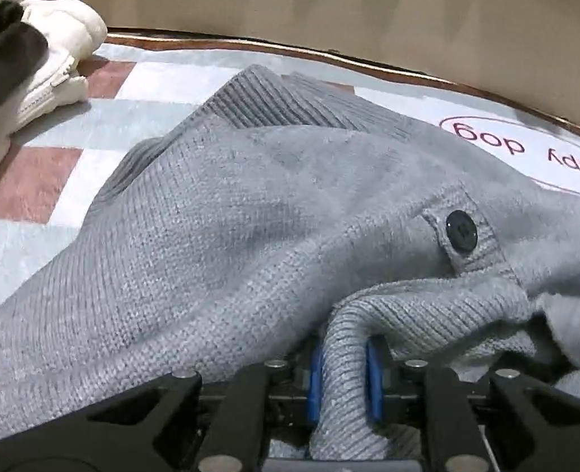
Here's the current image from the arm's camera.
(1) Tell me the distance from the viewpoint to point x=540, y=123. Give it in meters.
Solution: I'd say 0.412 m.
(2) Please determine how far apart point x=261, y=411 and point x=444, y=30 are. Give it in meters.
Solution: Roughly 0.423 m.
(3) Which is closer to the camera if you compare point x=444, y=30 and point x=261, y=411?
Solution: Point x=261, y=411, it seems.
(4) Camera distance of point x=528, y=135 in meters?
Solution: The depth is 0.384 m.
